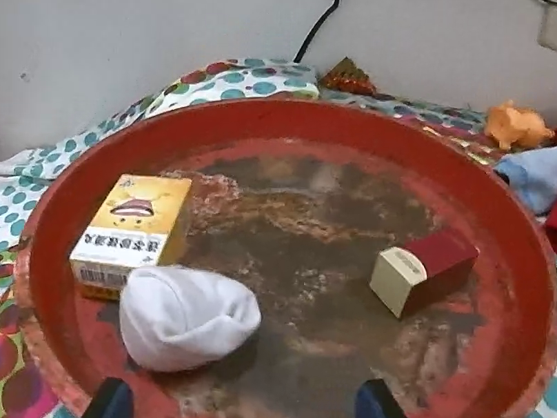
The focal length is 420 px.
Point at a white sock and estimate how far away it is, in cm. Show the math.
Pixel: (183, 318)
Edge pixels: (120, 319), (260, 319)
Size in pixels = 260 - 120 = 140 px
Real size: about 6.2 cm
Depth = focal length * real size / size in pixels = 420 * 6.2 / 140 = 18.6 cm
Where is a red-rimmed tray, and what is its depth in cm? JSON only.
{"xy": [302, 190], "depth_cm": 31.4}
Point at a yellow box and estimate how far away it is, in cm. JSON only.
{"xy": [137, 227], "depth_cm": 23.5}
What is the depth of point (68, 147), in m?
0.60
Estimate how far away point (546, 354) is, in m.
0.16
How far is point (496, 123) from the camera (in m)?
0.38
